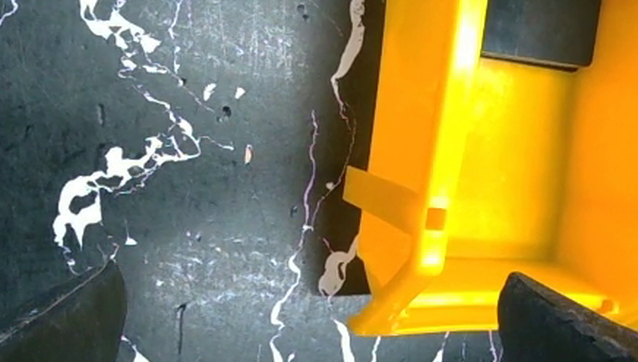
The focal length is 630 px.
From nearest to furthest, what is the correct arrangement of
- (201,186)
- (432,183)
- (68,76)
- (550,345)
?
(550,345)
(432,183)
(68,76)
(201,186)

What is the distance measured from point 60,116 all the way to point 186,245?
67 millimetres

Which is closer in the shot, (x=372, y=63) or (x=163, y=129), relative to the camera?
(x=163, y=129)

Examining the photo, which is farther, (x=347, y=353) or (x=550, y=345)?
(x=347, y=353)

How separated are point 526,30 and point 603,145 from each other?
60 mm

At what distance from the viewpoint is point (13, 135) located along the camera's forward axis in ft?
0.740

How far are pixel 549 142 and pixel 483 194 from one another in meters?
0.040

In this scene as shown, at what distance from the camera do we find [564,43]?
0.901 ft

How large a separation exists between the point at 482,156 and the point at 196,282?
13.5 centimetres

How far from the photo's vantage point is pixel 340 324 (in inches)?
10.81

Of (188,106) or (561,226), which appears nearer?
(188,106)

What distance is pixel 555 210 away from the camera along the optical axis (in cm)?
29.6

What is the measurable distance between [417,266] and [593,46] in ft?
0.489

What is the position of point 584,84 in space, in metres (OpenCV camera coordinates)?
(0.120, -0.043, 0.286)

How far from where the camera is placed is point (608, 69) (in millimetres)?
274

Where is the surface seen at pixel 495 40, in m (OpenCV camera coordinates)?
(0.073, -0.058, 0.264)

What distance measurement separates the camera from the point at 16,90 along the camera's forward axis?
0.735 feet

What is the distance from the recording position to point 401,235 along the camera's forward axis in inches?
8.14

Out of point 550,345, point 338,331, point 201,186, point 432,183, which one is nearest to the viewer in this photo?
point 550,345

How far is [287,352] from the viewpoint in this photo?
0.269 m

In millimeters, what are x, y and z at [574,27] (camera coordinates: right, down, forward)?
(110, -66, 275)

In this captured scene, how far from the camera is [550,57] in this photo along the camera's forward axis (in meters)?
0.274

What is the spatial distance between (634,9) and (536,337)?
193 mm
